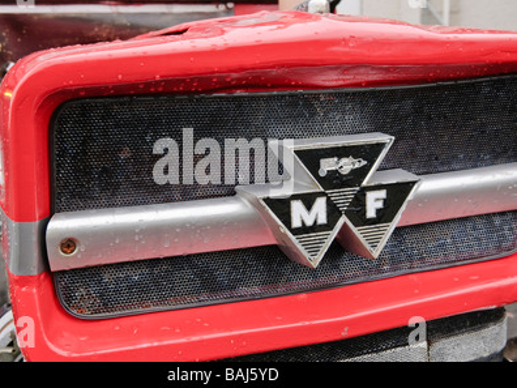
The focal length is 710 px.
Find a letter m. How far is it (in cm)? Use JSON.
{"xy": [308, 214], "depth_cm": 81.8}
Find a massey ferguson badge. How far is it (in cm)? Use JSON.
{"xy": [334, 197], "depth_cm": 82.9}
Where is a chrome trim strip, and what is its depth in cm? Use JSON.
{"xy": [112, 9], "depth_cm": 123.1}
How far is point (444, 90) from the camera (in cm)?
90.0
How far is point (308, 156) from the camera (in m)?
0.82
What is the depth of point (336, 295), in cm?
89.2
